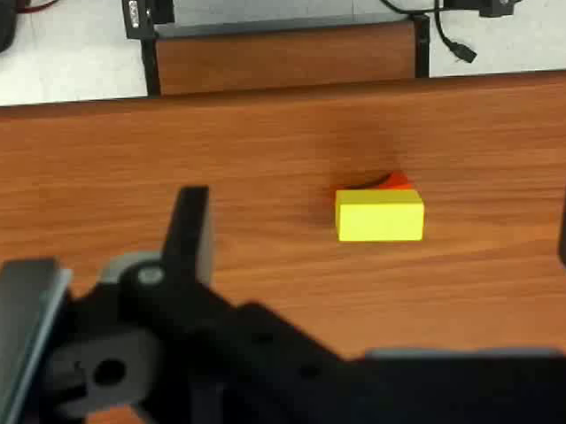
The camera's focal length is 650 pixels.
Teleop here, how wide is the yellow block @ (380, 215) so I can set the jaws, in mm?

38 mm

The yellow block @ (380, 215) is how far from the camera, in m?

0.471 m

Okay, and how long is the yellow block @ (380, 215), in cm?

6.3 cm

